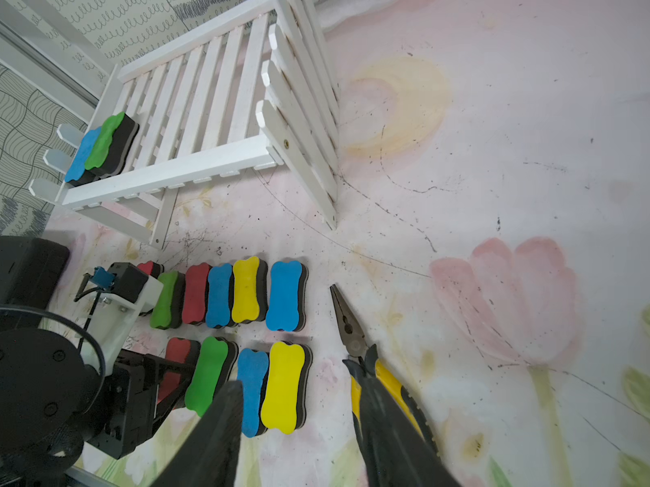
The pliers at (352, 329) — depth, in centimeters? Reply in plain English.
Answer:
Along the camera's viewing axis, the pliers at (352, 329) is 26.8 cm out.
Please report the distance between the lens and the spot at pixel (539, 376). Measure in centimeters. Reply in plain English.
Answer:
The distance between the lens and the spot at pixel (539, 376) is 22.3 cm.
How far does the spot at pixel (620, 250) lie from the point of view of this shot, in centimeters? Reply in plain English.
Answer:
Measured from the camera, the spot at pixel (620, 250) is 23.4 cm away.
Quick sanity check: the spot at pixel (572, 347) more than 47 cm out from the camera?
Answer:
no
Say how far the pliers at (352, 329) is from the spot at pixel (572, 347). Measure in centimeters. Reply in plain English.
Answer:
The vector from the pliers at (352, 329) to the spot at pixel (572, 347) has a length of 16.3 cm.
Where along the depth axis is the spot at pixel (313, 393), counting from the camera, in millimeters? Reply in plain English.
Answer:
The distance from the camera to the spot at pixel (313, 393) is 268 mm.
